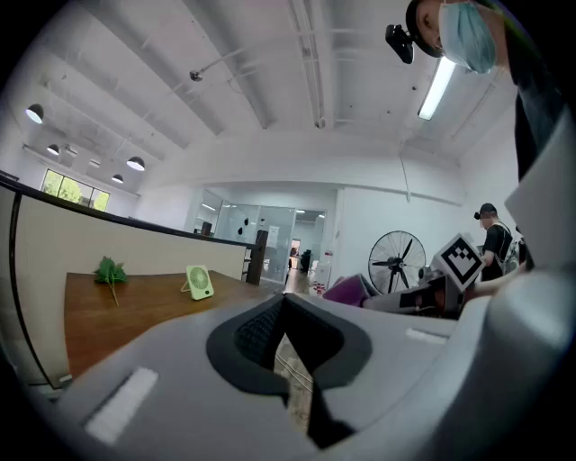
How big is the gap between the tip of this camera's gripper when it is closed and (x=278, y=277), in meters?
3.977

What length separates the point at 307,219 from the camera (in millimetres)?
4479

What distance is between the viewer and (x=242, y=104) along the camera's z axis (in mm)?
2208

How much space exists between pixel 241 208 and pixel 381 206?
4147 mm

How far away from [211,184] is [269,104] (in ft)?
7.056

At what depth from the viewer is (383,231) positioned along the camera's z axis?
1.669 m

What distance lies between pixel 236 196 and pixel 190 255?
13.259ft

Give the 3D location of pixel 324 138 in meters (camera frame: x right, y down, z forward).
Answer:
(0.756, -1.734, 2.256)

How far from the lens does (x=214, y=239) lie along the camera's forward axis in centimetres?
110.2

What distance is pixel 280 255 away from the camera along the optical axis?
3.974 m

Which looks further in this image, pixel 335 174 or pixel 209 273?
pixel 335 174

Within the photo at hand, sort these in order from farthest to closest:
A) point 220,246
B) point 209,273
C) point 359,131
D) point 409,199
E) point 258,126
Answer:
point 258,126 → point 359,131 → point 409,199 → point 220,246 → point 209,273

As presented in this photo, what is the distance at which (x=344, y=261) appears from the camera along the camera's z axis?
1761 mm

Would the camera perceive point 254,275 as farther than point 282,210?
No

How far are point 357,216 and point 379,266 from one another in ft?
2.503

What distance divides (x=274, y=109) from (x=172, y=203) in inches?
142.68

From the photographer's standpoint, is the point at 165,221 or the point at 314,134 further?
the point at 165,221

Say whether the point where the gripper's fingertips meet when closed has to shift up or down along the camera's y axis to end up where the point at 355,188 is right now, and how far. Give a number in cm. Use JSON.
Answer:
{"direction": "up", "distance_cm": 68.4}

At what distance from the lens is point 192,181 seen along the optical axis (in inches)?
118.16

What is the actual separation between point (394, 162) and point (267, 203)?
3.516 meters

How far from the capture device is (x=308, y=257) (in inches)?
174.60

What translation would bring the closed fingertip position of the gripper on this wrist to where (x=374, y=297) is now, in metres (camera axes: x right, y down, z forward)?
(0.125, 0.048, 0.057)

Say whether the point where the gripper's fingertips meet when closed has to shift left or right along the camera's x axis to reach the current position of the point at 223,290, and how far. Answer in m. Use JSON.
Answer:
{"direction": "left", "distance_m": 0.361}

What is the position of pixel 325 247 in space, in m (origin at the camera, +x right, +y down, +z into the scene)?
(1.080, 0.488, 3.518)

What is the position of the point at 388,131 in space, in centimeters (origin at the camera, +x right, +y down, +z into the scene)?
(198.8, -186.8, 189.7)

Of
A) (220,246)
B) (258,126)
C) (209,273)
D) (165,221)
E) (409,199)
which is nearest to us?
(209,273)

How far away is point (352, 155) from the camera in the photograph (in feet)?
6.652
